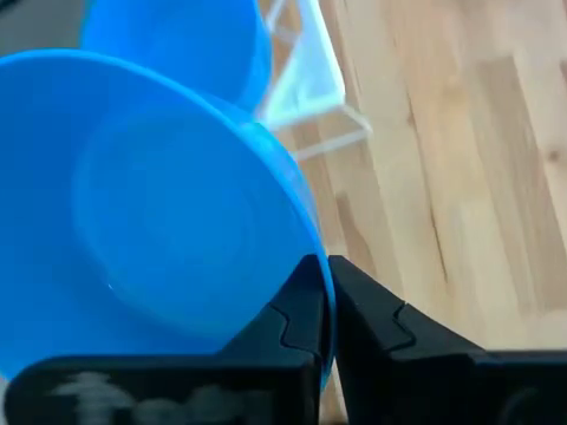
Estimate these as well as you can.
What's the distance to the blue mini bowl at (122, 201) from the camera position? [cm]
Answer: 14.5 cm.
Now determine: pixel (203, 239) or pixel (337, 385), which is farther from the camera?
Answer: Pixel (337, 385).
What's the camera's distance to pixel (538, 229)? [cm]
Answer: 31.1 cm.
Find the depth of pixel (304, 159). [cm]
Answer: 38.4 cm.
Is it more than 80 cm from the camera to pixel (352, 211)? (Y/N)
Answer: N.
please estimate depth for pixel (377, 112)
[cm]
Answer: 35.6 cm.
